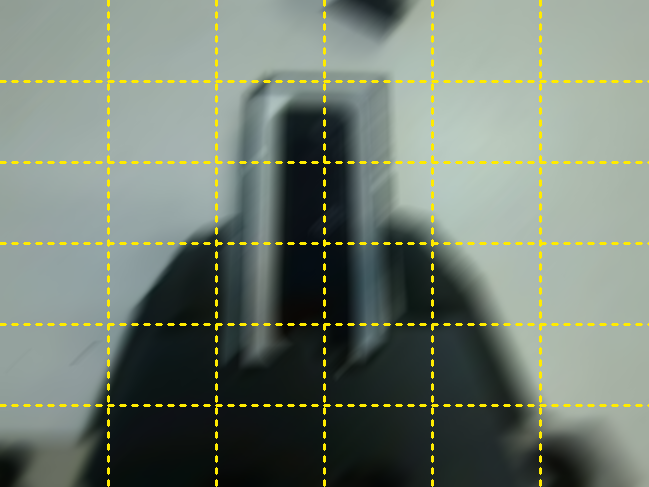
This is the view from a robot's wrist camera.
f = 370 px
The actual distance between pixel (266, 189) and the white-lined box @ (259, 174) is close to 0.6 cm.
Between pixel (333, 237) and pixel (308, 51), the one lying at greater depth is pixel (308, 51).
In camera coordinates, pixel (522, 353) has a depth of 14.1 cm.
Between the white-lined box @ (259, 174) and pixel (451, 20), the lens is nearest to the white-lined box @ (259, 174).
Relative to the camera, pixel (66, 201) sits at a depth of 14.2 cm.
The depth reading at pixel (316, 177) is 13.0 cm.
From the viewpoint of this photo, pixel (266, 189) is 12.7 cm away.
